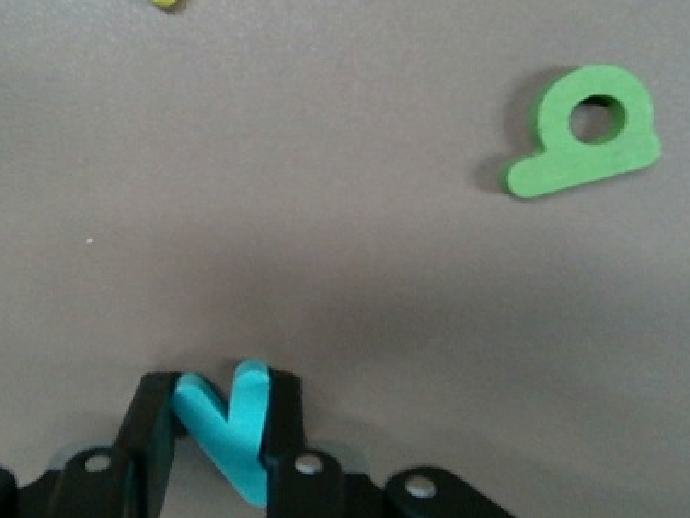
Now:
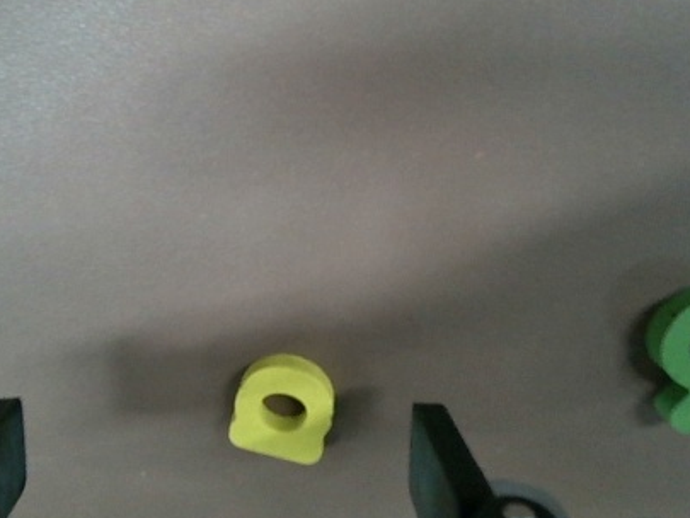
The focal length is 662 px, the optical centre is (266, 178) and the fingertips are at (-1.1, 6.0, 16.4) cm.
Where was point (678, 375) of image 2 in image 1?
[545, 128]
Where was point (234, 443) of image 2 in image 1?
out of view
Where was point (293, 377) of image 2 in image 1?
out of view
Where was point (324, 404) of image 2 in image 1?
out of view
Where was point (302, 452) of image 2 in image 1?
out of view
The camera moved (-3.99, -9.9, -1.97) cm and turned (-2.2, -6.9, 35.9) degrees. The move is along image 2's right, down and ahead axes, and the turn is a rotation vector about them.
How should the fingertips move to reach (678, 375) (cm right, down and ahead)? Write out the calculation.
Match in image 1: (545, 128)
Lens distortion: small
Corrected for the turn = (545, 128) rotated by (2.2, 6.9, -35.9) degrees = (544, -89)
Shift in y = -89 − 375 = -464 px
Pixels from centre = -89 − 178 = -267 px
Depth = (focal length × move down − pixels from centre × move ahead) ÷ shift = (662 × (-9.9) − (-267) × (-1.97)) ÷ (-464) = (-6553.8 − 525.99) ÷ (-464) = -7079.79 ÷ (-464) = 15.3 cm
Right of the camera ≈ 9.7 cm
Down from the camera ≈ 4.6 cm
From the fingertips = (right, down, depth) − fingertips = (9.7, 4.6, 15.3) − (-1.1, 6.0, 16.4) = (10.8, -1.4, -1.1) cm
If I closed now, would that point be between the fingertips? no
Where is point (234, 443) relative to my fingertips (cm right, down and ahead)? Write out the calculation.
Match in image 1: out of view, so can't triangulate
Estimated depth ≈ 16.6 cm
Right of the camera = (x − centre x) × depth ÷ focal length = (234 − 266) × 16.6 ÷ 662 = -0.8 cm
Down from the camera = (y − centre y) × depth ÷ focal length = (443 − 178) × 16.6 ÷ 662 = 6.6 cm
From the fingertips = (right, down, depth) − fingertips = (-0.8, 6.6, 16.6) − (-1.1, 6.0, 16.4) = (0.3, 0.6, 0.2) cm
If I closed now, would that point be between the fingertips? yes
